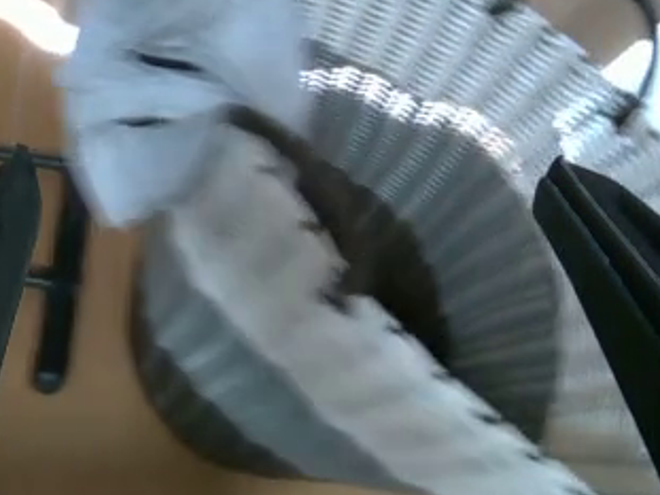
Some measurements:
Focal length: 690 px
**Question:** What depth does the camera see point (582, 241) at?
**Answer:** 16.3 cm

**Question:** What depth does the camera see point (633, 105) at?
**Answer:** 56.0 cm

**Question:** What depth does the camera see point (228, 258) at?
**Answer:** 46.1 cm

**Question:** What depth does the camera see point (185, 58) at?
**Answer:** 35.8 cm

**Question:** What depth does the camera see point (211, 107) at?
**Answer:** 37.9 cm

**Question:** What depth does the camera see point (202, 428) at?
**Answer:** 66.0 cm

